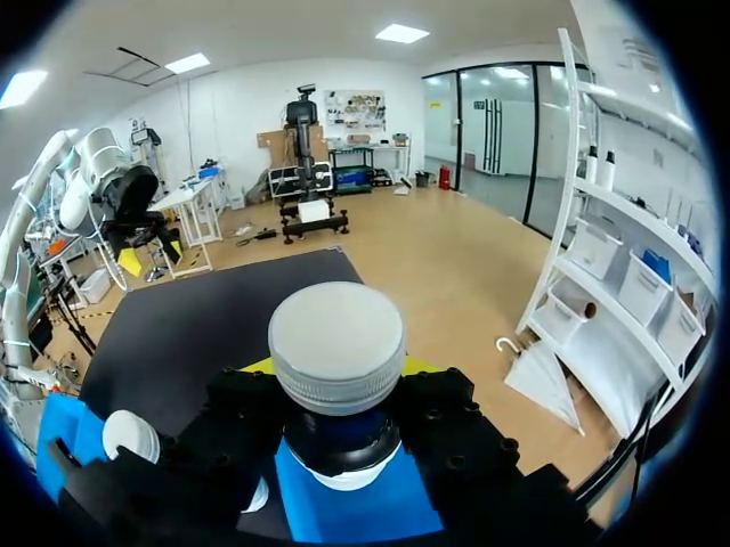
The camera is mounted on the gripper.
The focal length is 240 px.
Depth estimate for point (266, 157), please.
11.7 ft
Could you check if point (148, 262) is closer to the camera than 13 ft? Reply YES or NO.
YES
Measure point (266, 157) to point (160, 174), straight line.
6.5 ft
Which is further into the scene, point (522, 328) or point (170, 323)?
point (522, 328)
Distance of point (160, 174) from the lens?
9.7 ft
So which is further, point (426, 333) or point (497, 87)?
point (497, 87)
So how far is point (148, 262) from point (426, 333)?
9.8 ft
